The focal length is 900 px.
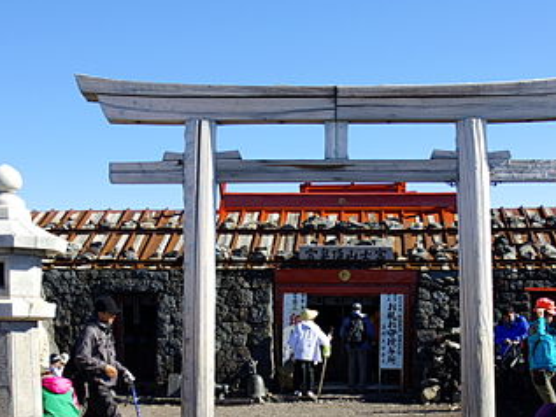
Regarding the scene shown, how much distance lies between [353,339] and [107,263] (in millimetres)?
4916

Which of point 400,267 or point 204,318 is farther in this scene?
point 400,267

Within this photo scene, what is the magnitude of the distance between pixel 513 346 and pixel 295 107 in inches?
264

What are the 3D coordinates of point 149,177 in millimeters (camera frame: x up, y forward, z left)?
(329, 9920, 1388)

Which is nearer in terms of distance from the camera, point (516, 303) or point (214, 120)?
point (214, 120)

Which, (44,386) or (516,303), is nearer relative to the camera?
(44,386)

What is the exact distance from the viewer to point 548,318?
11.2 m

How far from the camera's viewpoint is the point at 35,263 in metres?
7.80

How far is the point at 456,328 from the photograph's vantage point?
54.3 feet

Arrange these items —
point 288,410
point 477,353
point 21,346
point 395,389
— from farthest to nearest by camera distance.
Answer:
point 395,389
point 288,410
point 477,353
point 21,346

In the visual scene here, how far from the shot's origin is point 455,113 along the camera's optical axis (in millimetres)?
9698

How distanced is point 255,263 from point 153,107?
7.57 m

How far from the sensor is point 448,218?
61.9 ft

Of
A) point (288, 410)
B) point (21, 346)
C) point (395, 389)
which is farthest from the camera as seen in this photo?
point (395, 389)

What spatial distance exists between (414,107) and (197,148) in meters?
2.37

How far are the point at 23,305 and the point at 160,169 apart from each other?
2805 mm

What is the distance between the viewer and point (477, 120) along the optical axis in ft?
31.6

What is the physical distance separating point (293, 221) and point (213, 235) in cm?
932

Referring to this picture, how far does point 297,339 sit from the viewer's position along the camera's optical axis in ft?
52.4

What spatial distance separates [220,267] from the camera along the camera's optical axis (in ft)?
55.8

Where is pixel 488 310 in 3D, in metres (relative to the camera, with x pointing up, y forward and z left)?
(-1.07, 9.29, -2.20)

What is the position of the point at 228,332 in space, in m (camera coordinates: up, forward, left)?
(-2.34, 16.97, 0.93)

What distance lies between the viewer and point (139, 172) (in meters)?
9.89
